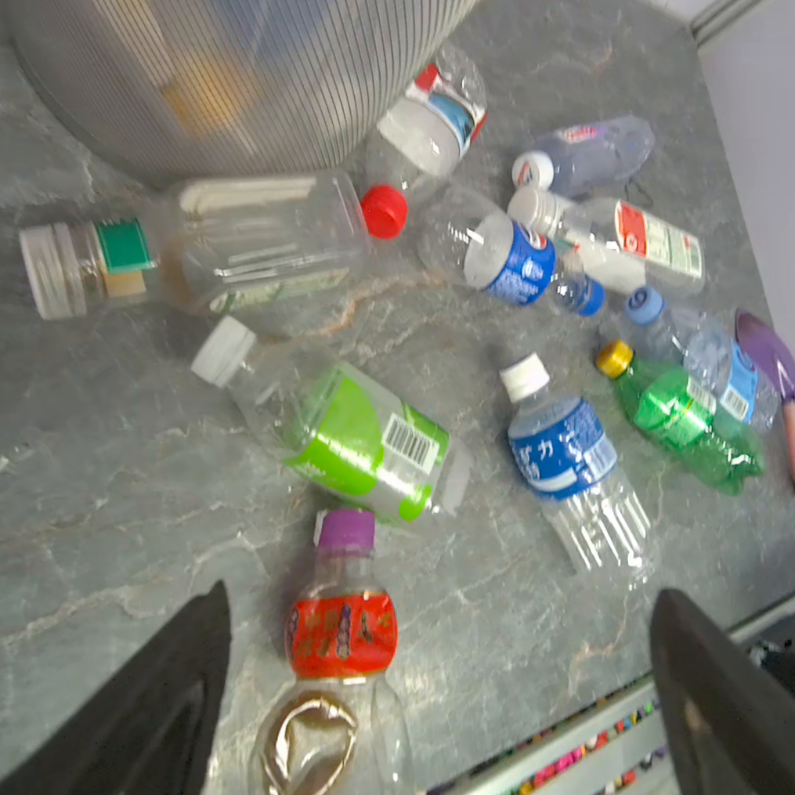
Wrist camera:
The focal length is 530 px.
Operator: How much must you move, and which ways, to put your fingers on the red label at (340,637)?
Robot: To get to the red label at (340,637): 1.5 in to the left, 5.8 in down and 3.9 in forward.
